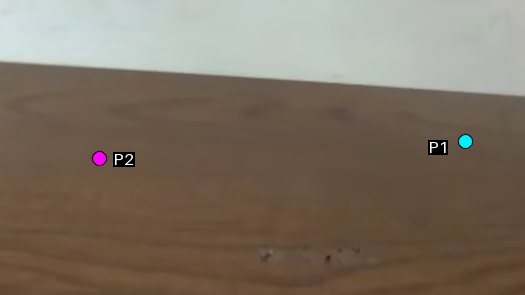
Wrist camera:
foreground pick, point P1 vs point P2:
point P2
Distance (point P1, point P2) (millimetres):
353
